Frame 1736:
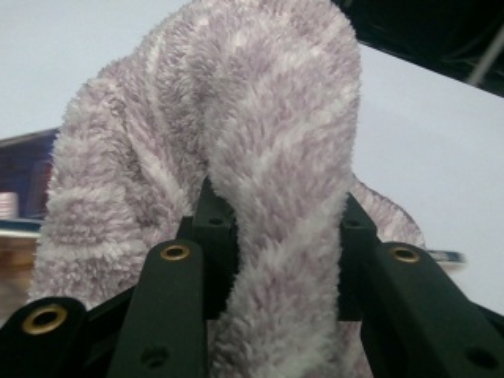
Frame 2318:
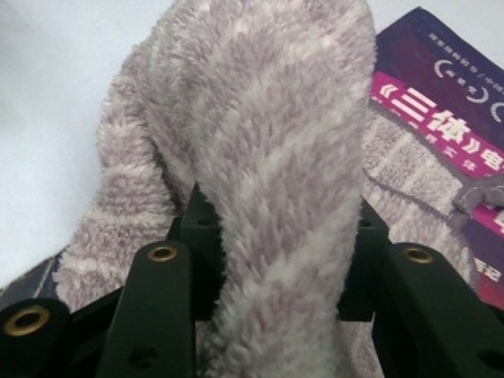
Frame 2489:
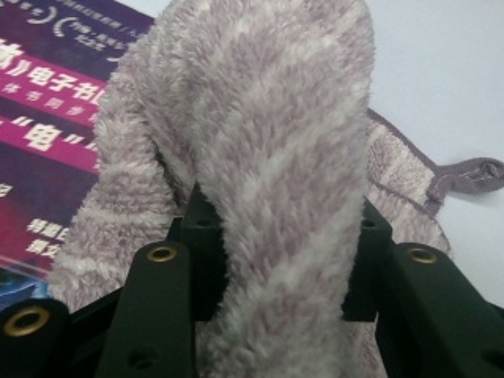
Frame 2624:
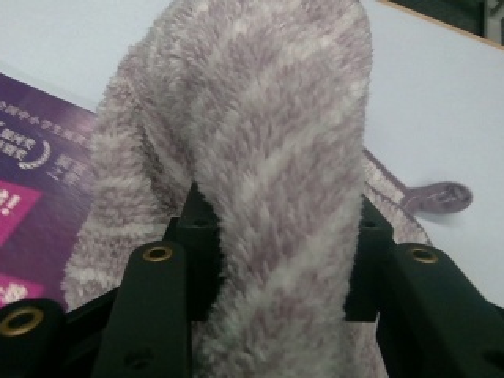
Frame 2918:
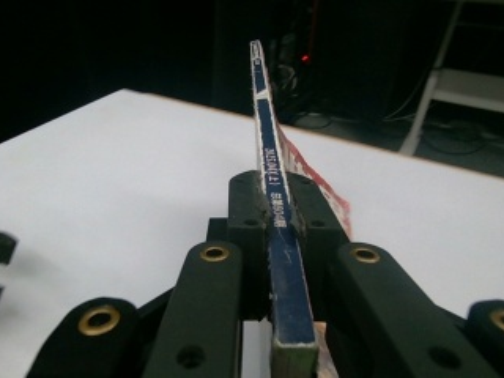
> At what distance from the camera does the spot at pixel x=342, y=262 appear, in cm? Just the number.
7.0
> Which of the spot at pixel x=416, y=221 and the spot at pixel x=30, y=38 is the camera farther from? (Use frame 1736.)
spot at pixel x=30, y=38
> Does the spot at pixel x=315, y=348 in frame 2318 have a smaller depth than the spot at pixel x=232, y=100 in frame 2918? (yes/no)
Yes.
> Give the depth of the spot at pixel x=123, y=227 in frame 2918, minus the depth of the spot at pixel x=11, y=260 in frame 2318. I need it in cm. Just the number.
21.1
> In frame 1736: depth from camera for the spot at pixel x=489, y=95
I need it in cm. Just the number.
32.1
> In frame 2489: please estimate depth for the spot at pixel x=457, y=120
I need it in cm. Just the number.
17.0
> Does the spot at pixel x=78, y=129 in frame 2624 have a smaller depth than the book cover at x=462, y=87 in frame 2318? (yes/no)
Yes.
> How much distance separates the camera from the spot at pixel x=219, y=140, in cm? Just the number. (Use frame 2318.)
6.7
